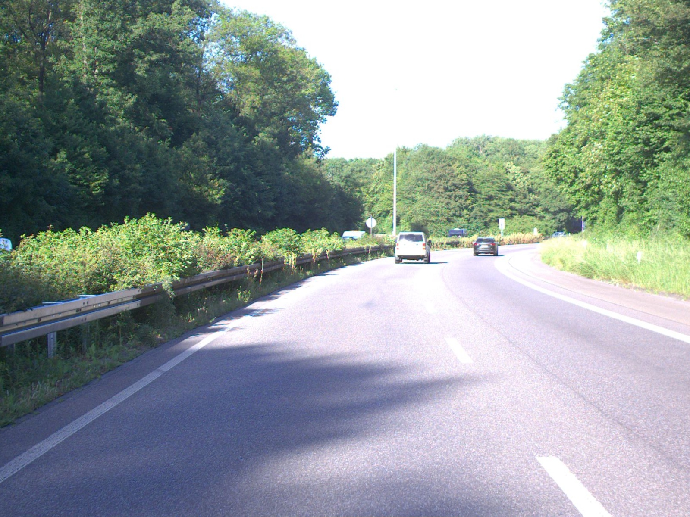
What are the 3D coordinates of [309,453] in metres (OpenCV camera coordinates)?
(-0.25, 1.37, 10.47)

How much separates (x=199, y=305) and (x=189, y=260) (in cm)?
325

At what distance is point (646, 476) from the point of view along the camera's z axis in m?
9.44

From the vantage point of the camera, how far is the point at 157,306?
22294 millimetres

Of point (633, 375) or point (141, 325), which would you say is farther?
point (141, 325)

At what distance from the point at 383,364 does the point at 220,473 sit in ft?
26.9

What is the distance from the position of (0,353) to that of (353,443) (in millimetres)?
3722

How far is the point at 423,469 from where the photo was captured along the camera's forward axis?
967 cm

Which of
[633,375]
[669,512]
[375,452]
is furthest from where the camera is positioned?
[633,375]

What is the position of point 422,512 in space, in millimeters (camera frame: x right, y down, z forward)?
(432, 1407, 8236)

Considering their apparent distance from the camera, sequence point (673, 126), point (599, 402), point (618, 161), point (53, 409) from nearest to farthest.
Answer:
point (53, 409)
point (599, 402)
point (673, 126)
point (618, 161)

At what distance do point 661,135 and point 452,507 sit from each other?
59.6 meters

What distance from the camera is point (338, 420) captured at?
484 inches

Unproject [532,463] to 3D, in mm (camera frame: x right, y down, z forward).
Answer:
(1258, 1369, 9884)

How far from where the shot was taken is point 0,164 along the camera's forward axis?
7254 centimetres

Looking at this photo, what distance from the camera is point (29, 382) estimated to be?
14121 mm

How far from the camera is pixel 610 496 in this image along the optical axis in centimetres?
875

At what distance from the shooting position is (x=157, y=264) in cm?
2118

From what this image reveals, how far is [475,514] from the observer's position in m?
8.15

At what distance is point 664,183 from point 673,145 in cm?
375

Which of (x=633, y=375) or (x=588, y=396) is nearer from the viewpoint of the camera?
(x=588, y=396)

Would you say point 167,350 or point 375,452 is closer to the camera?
point 375,452

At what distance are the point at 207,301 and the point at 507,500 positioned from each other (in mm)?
20153
